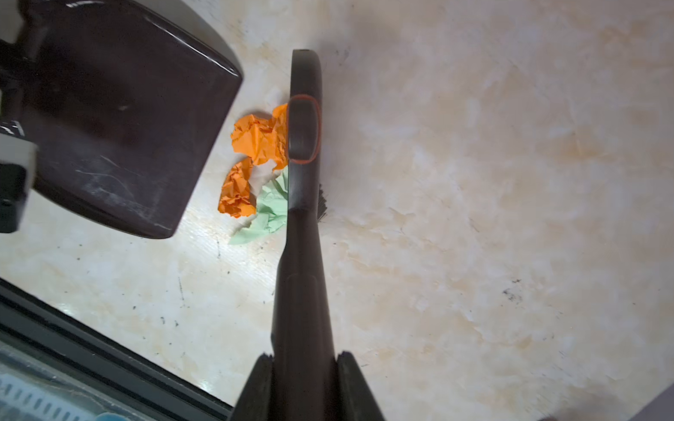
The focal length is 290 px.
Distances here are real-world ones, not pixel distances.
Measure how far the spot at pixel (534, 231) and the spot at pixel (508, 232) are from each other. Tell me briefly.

My estimate is 0.028 m.

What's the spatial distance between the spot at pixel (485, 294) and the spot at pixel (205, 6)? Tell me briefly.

About 0.374 m.

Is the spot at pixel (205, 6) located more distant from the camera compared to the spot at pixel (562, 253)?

No

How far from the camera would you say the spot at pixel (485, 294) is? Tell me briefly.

The depth is 0.334 m.

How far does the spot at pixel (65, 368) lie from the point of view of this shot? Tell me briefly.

The spot at pixel (65, 368) sits about 0.284 m away.

